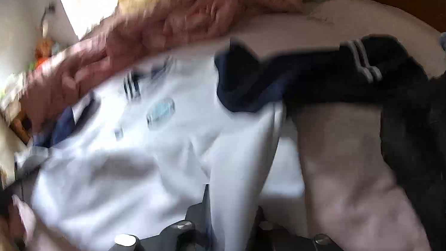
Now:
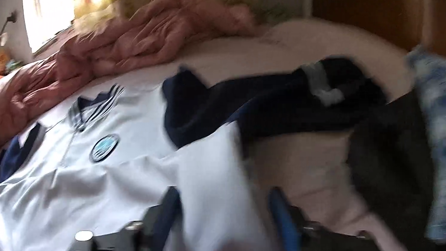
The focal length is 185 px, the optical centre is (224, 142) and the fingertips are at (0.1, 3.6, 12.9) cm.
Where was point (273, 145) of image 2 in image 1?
[316, 113]
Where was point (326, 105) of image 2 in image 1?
[365, 81]
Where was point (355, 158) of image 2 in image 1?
[385, 135]
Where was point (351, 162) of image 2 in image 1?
[382, 137]
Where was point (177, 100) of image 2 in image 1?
[227, 71]
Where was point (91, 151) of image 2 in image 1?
[147, 115]
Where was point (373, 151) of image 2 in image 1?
[403, 126]
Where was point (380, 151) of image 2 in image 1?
[410, 127]
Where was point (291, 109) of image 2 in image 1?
[333, 82]
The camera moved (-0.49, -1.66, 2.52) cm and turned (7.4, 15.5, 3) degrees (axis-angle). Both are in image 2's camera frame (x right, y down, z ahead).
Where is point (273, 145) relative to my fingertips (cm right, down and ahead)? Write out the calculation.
In image 1: (316, 113)
Lens distortion: too large to triangulate
Depth by eye ≈ 21.7 cm
Right of the camera ≈ 5.9 cm
Down from the camera ≈ 0.3 cm
Offset = (right, down, depth) - fingertips = (5.9, 0.3, 21.7) - (0.1, 3.6, 12.9) = (5.8, -3.3, 8.8) cm
Between the fingers? no
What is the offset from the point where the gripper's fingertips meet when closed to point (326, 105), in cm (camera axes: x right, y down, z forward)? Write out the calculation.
In image 1: (365, 81)
Lens distortion: too large to triangulate
Depth by eye ≈ 25.3 cm
Right of the camera ≈ 15.8 cm
Down from the camera ≈ -5.8 cm
Offset = (right, down, depth) - fingertips = (15.8, -5.8, 25.3) - (0.1, 3.6, 12.9) = (15.7, -9.4, 12.4) cm
Between the fingers? no
